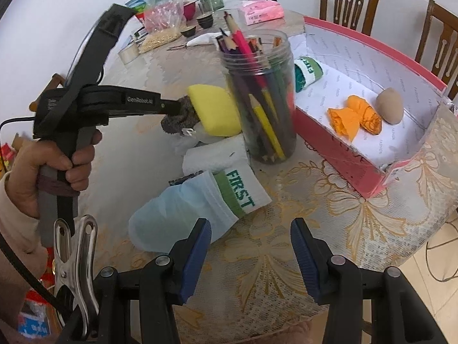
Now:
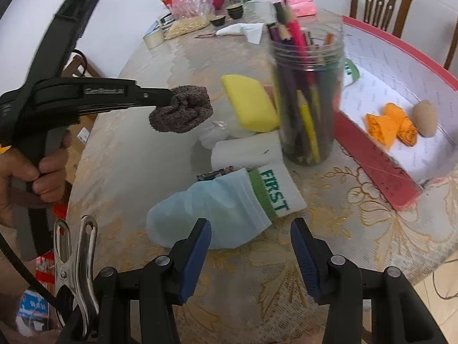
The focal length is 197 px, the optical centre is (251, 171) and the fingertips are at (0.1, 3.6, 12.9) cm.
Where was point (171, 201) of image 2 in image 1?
[148, 207]
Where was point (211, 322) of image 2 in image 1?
[195, 319]
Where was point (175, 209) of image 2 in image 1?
[152, 214]
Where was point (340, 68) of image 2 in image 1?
[288, 68]
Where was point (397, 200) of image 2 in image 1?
[363, 187]
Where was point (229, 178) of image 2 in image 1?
[197, 180]
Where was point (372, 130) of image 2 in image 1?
[335, 124]
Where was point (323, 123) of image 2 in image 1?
[280, 123]
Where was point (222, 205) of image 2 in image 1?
[191, 206]
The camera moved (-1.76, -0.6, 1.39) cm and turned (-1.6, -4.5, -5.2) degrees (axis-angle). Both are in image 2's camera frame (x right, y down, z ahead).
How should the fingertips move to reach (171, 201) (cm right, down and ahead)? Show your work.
In image 1: (148, 207)
Lens distortion: too large to triangulate
Depth by eye ≈ 17.1 cm
Right of the camera ≈ -7.5 cm
Down from the camera ≈ 2.8 cm
From the fingertips = (right, down, depth) - fingertips = (-7.5, 2.8, 17.1) - (0.1, 3.6, 12.9) = (-7.6, -0.8, 4.2) cm
Between the fingers? no
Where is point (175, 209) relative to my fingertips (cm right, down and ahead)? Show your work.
In image 1: (152, 214)
Lens distortion: too large to triangulate
Depth by eye ≈ 16.4 cm
Right of the camera ≈ -6.8 cm
Down from the camera ≈ 3.3 cm
From the fingertips = (right, down, depth) - fingertips = (-6.8, 3.3, 16.4) - (0.1, 3.6, 12.9) = (-6.9, -0.3, 3.5) cm
Between the fingers? no
